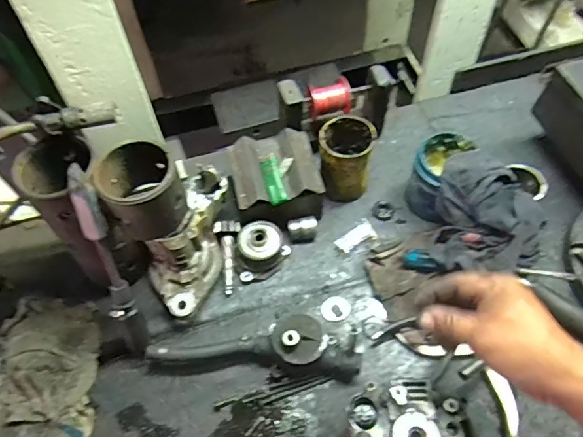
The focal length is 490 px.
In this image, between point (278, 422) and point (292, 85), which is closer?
point (278, 422)

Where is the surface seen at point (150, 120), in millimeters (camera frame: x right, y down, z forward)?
(-257, -179, 884)

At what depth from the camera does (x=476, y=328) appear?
430mm

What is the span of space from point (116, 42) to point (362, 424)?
0.634 meters

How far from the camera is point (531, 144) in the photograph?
0.807 metres

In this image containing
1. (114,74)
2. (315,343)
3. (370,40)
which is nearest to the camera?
(315,343)

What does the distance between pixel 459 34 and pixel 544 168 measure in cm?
30.8

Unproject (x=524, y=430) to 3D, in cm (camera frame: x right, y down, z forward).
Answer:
(27.3, 25.0, 58.9)

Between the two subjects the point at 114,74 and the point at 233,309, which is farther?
the point at 114,74

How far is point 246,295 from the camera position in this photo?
0.684m

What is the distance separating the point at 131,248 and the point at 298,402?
297 millimetres

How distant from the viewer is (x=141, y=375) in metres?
0.638

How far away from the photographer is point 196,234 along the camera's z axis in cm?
63.7

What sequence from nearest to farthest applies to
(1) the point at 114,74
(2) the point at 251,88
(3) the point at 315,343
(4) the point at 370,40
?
(3) the point at 315,343, (1) the point at 114,74, (2) the point at 251,88, (4) the point at 370,40

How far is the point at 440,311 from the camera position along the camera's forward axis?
0.460 meters

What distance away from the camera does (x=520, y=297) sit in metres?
0.433

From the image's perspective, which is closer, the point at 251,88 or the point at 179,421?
the point at 179,421

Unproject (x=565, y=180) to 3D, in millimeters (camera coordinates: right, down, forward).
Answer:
(418, -59, 768)

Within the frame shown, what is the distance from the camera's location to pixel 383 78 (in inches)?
27.65

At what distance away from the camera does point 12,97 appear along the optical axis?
191.2 cm

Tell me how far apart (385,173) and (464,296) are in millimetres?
355

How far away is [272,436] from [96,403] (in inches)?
9.07

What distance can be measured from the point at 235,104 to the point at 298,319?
2.089ft
